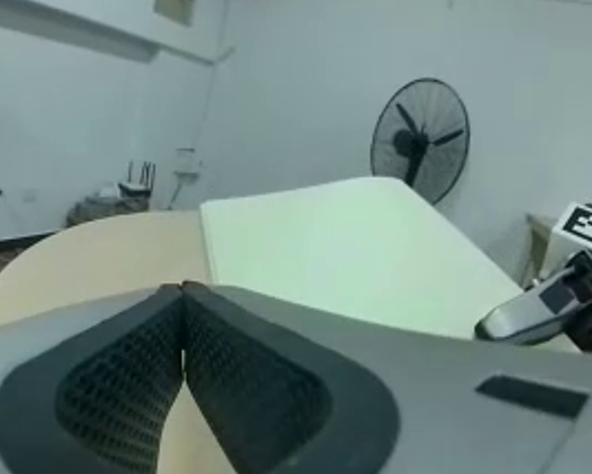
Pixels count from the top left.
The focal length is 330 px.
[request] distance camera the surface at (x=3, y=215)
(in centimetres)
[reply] About 139.5 centimetres.
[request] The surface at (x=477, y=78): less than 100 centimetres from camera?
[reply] no
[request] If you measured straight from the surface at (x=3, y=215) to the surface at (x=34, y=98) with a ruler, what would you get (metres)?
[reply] 0.703 metres or so.
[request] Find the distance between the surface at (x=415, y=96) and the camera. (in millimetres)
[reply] Roughly 1953 millimetres.
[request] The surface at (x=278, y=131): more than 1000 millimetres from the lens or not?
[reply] yes
